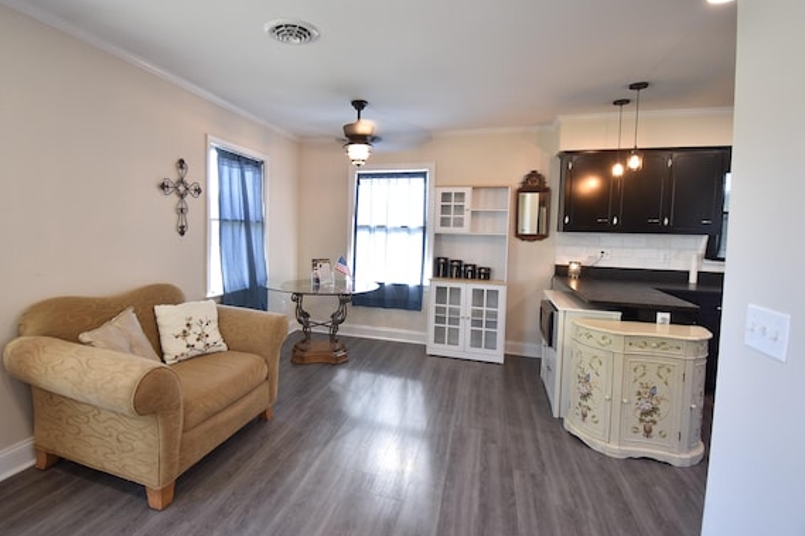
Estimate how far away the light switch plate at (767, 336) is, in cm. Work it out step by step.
Edge pixels: (749, 304), (785, 362)
Physical size ≈ 18.4 cm
Apparent size = sqrt((785 - 749)^2 + (362 - 304)^2) = 68 px
Focal length ≈ 390 px
Depth = focal length * physical size / apparent size = 390 * 18.4 / 68 = 105.5 cm
